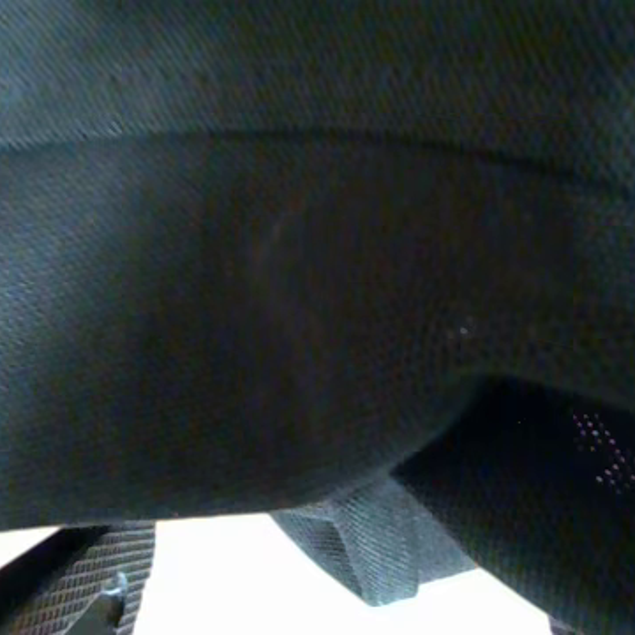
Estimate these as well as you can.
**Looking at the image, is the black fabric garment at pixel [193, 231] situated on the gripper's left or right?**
left

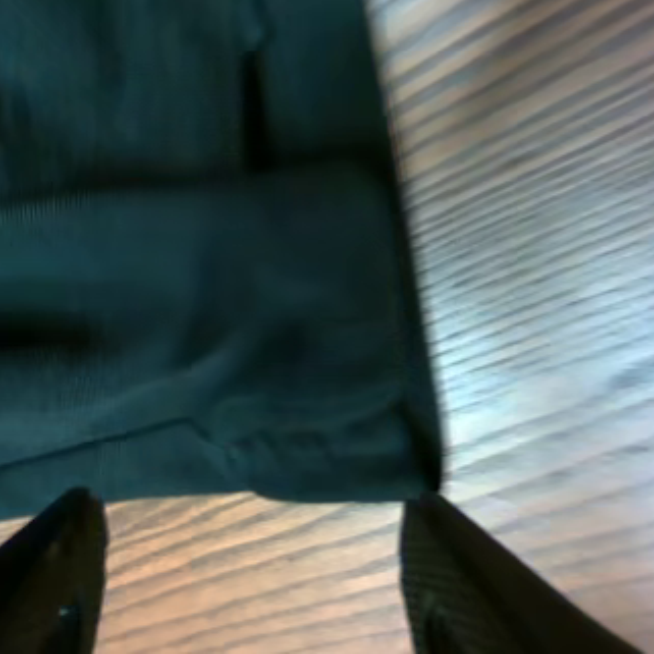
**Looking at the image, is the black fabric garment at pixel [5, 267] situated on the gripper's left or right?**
left

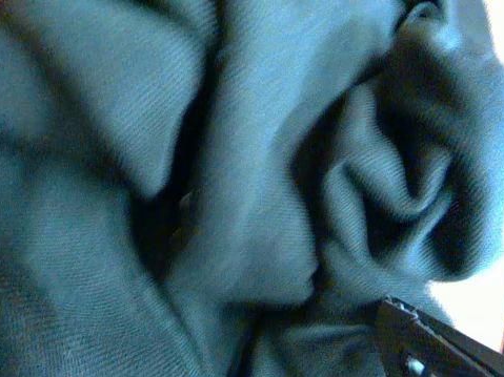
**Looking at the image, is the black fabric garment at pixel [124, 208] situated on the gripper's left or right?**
left

